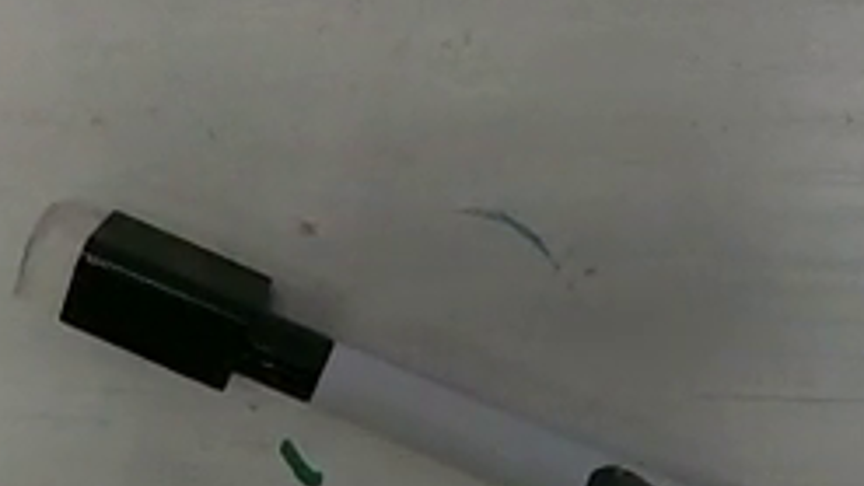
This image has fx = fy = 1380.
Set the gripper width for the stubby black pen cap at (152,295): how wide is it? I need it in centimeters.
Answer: 1.5 cm
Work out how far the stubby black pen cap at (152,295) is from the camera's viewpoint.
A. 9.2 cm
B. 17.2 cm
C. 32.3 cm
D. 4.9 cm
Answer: B
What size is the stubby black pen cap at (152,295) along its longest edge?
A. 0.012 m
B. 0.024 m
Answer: B
